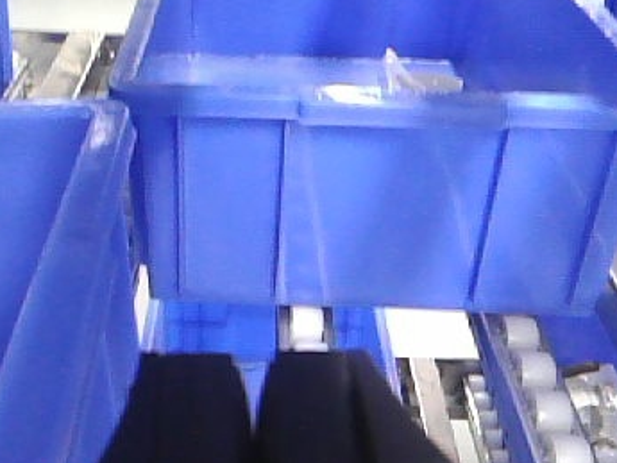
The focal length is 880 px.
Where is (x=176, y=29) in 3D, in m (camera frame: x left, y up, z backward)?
(0.123, 0.188, -0.809)

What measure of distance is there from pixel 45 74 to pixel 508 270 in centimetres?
55.2

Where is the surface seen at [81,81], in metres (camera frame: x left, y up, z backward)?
(0.241, 0.160, -0.921)

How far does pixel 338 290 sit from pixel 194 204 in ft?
0.386

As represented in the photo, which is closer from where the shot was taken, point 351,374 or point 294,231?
point 351,374

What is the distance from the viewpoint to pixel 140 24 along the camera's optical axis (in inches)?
23.55

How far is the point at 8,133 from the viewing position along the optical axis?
41.6cm

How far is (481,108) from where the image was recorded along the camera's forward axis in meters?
0.535

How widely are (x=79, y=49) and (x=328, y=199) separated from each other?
49.6cm

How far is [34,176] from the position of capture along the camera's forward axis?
0.427m

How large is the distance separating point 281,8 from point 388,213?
412mm

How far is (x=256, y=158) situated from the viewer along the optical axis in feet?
1.831

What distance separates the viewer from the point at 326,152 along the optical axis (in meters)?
0.561

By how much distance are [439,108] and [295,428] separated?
0.448m

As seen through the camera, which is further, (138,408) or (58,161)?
(58,161)

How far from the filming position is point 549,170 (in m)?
0.561

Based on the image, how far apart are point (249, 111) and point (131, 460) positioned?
1.436 feet

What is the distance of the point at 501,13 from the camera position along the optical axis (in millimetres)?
823

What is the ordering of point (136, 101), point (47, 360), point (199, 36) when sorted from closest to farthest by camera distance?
point (47, 360) → point (136, 101) → point (199, 36)

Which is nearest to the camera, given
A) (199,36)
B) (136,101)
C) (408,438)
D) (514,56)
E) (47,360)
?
(408,438)

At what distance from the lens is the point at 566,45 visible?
704 mm

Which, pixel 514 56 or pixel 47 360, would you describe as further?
pixel 514 56

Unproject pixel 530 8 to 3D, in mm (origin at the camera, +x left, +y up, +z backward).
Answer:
(-193, 196, -783)
